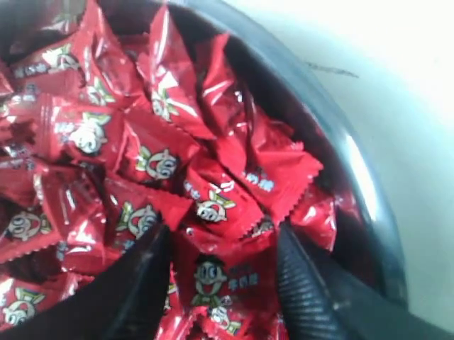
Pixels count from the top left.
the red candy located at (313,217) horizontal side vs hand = right
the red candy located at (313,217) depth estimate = 12 cm
